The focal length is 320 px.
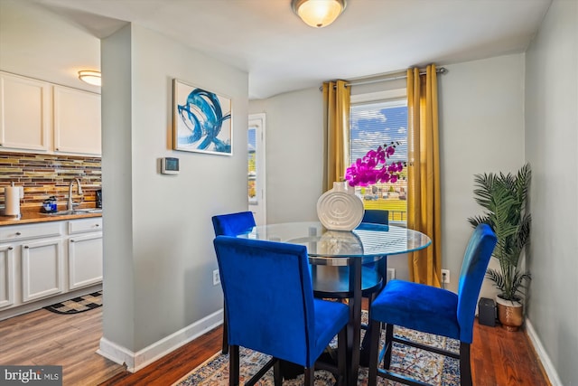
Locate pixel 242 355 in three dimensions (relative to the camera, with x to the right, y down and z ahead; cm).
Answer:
(-33, 114, 222)

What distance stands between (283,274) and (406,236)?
113cm

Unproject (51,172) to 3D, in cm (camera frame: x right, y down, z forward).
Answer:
(-269, -24, 359)

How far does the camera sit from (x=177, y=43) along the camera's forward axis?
2.35 meters

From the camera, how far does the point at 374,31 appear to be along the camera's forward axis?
7.33ft

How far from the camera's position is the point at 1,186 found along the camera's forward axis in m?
3.18

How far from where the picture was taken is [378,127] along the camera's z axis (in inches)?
131

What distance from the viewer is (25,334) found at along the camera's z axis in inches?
99.5

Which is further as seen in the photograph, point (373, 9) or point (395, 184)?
point (395, 184)

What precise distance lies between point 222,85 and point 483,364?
9.42 ft

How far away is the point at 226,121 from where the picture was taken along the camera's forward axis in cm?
276

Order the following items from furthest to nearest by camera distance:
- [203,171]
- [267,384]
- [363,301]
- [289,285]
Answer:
[363,301]
[203,171]
[267,384]
[289,285]

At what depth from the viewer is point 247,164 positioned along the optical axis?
9.95 feet

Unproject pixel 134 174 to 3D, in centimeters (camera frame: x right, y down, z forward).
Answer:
(-101, -12, 206)

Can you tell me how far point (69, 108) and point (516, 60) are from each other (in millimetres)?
4358

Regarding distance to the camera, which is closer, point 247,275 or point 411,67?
point 247,275

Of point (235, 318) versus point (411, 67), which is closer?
point (235, 318)

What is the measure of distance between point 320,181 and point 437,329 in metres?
2.27

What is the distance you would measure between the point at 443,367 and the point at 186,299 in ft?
6.12

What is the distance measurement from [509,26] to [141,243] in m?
2.91

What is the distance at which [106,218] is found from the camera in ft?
7.23

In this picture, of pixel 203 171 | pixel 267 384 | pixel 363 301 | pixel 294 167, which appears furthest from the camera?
pixel 294 167

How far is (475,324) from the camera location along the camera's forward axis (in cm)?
268
